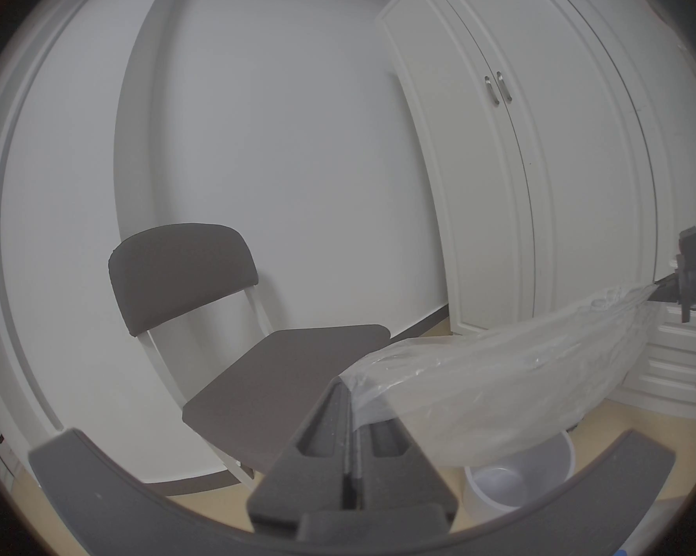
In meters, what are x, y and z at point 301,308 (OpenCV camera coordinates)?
(-0.188, 0.123, 0.801)

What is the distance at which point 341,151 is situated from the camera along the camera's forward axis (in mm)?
801

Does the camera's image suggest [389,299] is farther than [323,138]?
Yes

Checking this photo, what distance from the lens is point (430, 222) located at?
1.08m

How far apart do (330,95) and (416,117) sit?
41.1 cm

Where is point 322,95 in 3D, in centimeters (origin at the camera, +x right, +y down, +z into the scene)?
(-11.7, -83.9, 72.1)

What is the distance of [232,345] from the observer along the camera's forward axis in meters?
0.68

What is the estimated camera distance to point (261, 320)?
60.5 cm

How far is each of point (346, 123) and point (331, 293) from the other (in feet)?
2.58

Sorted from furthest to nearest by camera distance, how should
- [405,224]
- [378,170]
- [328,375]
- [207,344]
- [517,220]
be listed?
[405,224]
[378,170]
[207,344]
[517,220]
[328,375]

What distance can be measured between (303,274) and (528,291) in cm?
84.1

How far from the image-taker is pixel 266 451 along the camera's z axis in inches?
7.96

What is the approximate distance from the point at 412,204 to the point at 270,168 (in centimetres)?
71.7

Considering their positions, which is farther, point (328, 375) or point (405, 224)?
point (405, 224)

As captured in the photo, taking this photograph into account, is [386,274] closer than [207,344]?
No

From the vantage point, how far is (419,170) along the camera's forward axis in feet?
3.32

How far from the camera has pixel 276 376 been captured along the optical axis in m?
0.36

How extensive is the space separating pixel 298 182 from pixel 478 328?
990 mm

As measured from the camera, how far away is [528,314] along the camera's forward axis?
1.874ft

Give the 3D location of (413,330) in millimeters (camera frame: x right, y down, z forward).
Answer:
(372, 300, 1104)

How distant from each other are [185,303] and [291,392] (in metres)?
0.30

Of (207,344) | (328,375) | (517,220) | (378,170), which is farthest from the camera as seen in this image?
(378,170)

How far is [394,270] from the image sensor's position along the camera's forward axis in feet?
3.26
